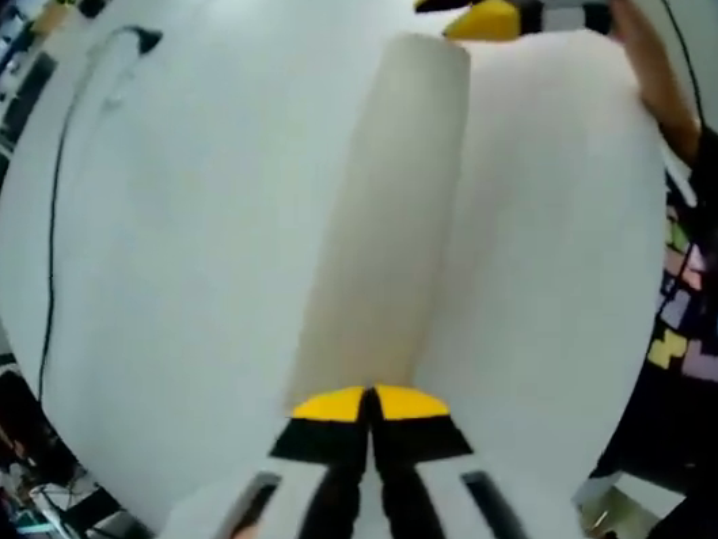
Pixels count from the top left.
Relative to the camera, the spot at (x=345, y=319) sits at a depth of 0.12m.
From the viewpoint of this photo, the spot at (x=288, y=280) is 0.16m away.
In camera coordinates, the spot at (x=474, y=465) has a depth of 0.06m.
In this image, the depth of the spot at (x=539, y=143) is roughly 0.16m.
